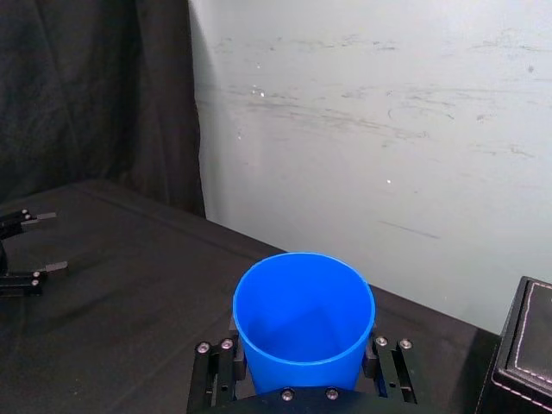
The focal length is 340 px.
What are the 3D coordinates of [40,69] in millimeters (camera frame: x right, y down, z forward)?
(-462, -277, 652)

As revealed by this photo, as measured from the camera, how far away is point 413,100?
57.0cm

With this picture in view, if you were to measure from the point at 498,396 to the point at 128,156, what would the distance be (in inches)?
33.55

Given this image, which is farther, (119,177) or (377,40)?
(119,177)

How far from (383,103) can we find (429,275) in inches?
13.57

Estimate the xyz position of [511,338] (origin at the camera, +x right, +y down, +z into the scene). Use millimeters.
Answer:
(164, 90, 239)

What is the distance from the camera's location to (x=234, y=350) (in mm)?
153

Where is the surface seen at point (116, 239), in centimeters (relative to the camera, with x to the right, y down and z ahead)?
(-27.1, 4.5, 56.2)

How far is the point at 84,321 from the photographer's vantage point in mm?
393

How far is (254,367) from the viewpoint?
0.476 feet

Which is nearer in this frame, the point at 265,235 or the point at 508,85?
the point at 508,85

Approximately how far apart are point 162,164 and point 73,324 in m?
0.559

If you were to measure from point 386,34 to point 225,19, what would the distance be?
384mm

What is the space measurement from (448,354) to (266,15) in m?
0.675

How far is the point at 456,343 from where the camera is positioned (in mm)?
354

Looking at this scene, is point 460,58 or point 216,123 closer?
point 460,58

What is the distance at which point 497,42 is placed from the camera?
1.552 feet

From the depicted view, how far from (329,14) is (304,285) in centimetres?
58.7

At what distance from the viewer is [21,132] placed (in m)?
0.666

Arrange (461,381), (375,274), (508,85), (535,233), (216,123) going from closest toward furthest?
1. (461,381)
2. (508,85)
3. (535,233)
4. (375,274)
5. (216,123)

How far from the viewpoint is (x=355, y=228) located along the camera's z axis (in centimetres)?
74.0

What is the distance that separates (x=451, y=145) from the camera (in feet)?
1.829

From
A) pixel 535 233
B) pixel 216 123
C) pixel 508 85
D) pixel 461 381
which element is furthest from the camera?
pixel 216 123
